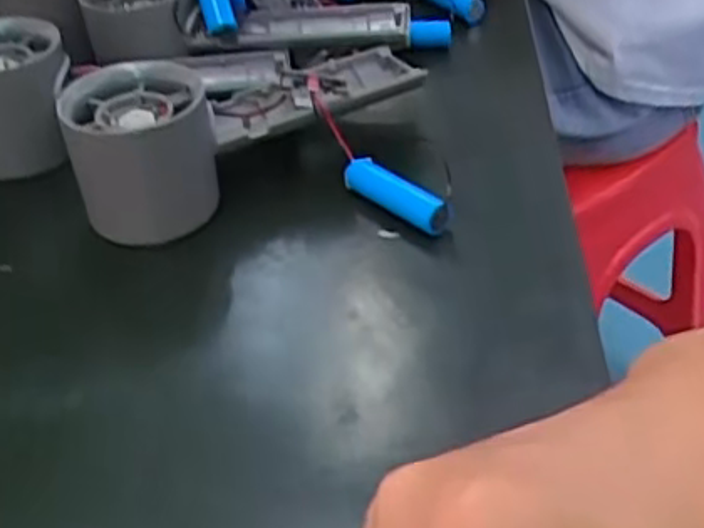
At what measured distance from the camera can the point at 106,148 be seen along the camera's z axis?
1.151 ft

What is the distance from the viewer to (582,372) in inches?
12.28

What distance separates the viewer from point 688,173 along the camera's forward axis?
93.2 centimetres

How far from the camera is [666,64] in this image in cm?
77.1

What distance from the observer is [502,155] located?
0.756 meters

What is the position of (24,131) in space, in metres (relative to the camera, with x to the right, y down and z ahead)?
(-0.135, -0.054, 0.388)

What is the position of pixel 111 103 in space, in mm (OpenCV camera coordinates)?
(-95, -63, 371)

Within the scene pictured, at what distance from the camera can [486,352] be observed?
1.070 feet

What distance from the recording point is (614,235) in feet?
2.977

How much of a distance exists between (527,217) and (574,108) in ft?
0.404

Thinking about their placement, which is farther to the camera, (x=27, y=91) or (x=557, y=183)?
(x=557, y=183)

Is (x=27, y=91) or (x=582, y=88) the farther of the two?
(x=582, y=88)

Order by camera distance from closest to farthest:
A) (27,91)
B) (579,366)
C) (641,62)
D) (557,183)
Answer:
(579,366) → (27,91) → (641,62) → (557,183)

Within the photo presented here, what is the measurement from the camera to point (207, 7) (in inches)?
17.46

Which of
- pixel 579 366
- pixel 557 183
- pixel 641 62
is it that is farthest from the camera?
pixel 557 183

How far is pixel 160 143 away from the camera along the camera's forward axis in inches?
13.63

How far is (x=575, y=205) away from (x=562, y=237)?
0.224 ft

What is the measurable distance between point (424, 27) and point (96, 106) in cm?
19.3

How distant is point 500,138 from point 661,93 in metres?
0.169

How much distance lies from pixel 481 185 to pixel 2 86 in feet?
1.570

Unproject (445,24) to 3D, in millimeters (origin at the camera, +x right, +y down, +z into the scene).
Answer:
(48, -125, 490)

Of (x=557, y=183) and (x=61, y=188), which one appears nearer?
(x=61, y=188)

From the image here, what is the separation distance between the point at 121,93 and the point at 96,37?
3.63 inches
